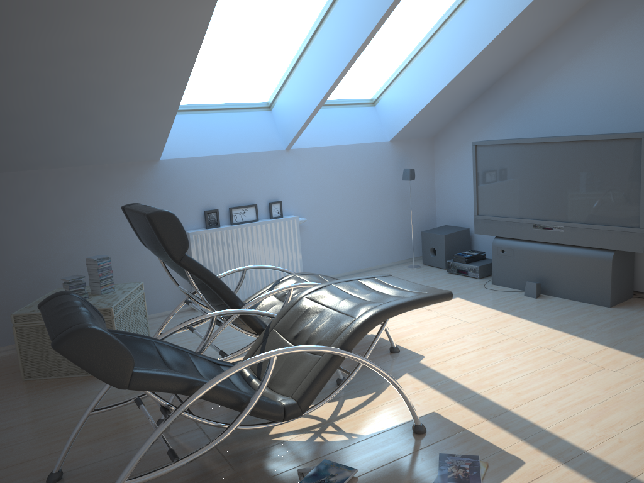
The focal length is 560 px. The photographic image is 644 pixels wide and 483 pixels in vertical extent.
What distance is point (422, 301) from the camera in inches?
117

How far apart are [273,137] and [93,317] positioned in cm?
388

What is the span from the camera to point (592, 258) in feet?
15.7

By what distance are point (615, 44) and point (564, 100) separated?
65 cm

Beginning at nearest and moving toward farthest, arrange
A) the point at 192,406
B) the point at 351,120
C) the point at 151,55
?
1. the point at 192,406
2. the point at 151,55
3. the point at 351,120

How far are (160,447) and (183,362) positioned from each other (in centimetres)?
59

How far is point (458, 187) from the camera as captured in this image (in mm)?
6690

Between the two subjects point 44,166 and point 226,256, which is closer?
point 44,166

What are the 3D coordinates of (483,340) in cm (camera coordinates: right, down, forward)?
(122, 75, 420)

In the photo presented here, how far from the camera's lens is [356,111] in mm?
6570

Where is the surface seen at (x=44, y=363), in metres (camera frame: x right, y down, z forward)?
(-2.03, 0.89, 4.08)

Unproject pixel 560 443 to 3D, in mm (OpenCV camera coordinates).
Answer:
(1186, 1008, 2780)

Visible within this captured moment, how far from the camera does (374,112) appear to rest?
669 centimetres

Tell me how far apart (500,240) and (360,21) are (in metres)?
2.54

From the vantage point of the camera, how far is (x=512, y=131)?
5.89m

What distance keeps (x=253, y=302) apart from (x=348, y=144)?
3.28 m

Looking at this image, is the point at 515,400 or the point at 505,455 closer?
the point at 505,455

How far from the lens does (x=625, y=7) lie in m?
4.69

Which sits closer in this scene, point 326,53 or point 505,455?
point 505,455

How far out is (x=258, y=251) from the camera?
5751mm

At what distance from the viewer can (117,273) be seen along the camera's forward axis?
5179mm

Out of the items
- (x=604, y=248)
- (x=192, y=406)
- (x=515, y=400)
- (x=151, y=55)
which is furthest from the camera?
(x=604, y=248)

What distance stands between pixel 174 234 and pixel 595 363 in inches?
111
